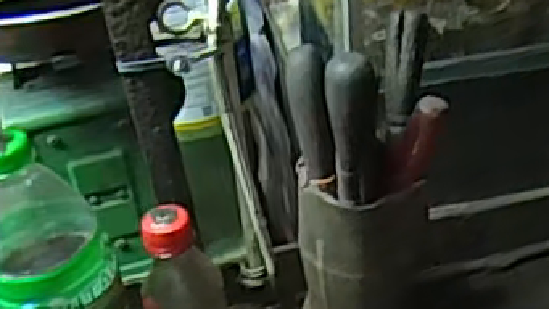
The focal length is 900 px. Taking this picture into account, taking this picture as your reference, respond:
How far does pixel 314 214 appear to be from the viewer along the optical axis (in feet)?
1.93

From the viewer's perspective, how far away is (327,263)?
23.63 inches

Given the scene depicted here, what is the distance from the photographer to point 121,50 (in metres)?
0.56

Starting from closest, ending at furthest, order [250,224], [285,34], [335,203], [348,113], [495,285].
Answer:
[348,113]
[335,203]
[250,224]
[495,285]
[285,34]

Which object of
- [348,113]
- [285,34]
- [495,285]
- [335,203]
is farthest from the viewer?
[285,34]

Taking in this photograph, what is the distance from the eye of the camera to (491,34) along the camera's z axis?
0.72 metres

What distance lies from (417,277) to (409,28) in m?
0.19

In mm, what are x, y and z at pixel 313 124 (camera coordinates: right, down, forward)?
(25, -19, 575)

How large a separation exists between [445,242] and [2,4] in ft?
1.30

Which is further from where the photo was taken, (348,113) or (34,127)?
(34,127)

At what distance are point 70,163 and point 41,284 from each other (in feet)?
0.92

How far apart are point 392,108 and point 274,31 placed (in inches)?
22.90

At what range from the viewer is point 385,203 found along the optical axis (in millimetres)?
578

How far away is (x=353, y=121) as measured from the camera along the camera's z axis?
20.55 inches

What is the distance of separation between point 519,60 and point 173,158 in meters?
0.33

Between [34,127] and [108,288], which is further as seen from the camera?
[34,127]

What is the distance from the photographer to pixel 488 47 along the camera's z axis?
2.370 feet

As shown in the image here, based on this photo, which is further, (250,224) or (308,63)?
(250,224)

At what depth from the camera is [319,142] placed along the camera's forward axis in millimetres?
579

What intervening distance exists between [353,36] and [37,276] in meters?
0.31

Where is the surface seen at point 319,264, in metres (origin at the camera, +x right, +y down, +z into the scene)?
(0.030, 0.074, 0.606)

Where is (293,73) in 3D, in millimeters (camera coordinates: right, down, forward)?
(12, -51, 567)

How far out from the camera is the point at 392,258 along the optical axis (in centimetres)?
62.5
